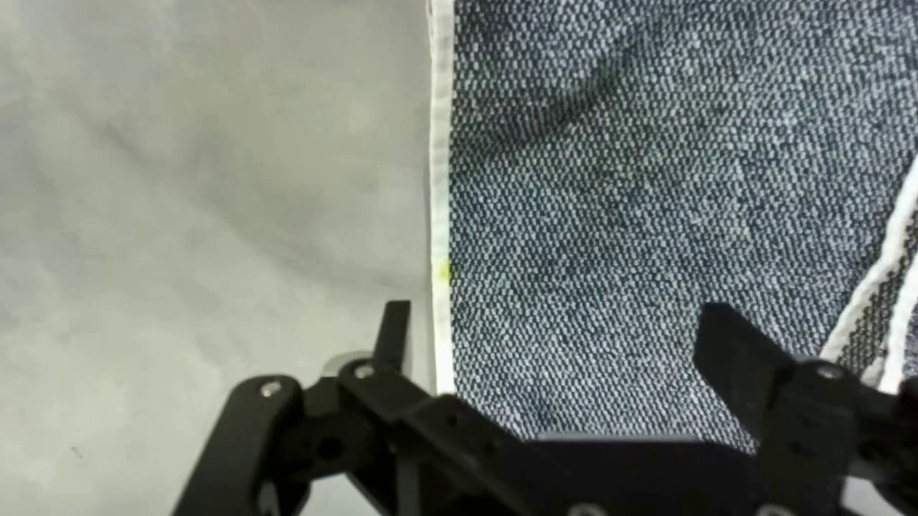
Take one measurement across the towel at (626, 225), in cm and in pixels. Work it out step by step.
True size ≈ 18.2 cm
Endpoints: (452, 225), (885, 225)
Apparent size = 885 - 452 = 433 px
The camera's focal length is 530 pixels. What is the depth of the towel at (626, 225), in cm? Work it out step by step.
Depth = focal length * true size / apparent size = 530 * 18.2 / 433 = 22.3 cm
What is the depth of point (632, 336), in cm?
25.0
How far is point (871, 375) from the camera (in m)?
0.239
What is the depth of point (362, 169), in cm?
23.8
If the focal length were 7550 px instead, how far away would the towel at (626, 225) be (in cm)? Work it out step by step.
Depth = focal length * true size / apparent size = 7550 * 18.2 / 433 = 317.3 cm
